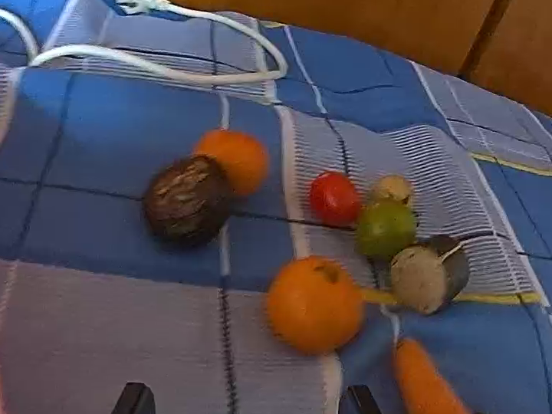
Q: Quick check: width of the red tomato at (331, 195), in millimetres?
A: Best guess: 27 mm.
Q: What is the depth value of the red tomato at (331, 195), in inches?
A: Estimated at 9.5 in.
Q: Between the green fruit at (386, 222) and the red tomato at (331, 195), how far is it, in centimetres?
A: Looks like 3.3 cm.
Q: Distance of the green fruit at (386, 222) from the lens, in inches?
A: About 8.9 in from the camera.
